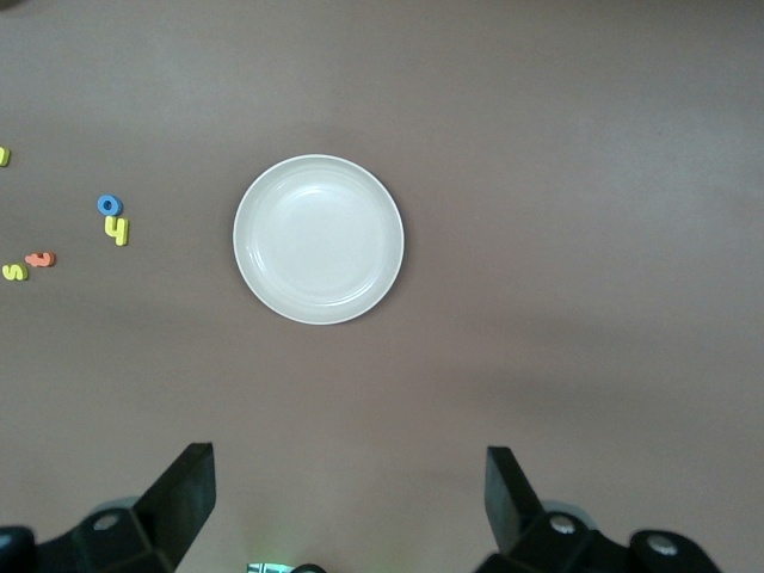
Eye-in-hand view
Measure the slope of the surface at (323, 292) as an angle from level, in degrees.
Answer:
6 deg.
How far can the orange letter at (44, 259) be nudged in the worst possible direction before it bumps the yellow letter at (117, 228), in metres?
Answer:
0.076 meters.
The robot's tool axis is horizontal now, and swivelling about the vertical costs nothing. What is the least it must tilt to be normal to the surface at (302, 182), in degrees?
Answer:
75 deg.
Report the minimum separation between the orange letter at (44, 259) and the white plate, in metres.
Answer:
0.234 meters.
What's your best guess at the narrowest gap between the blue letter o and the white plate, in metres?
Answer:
0.142 meters.
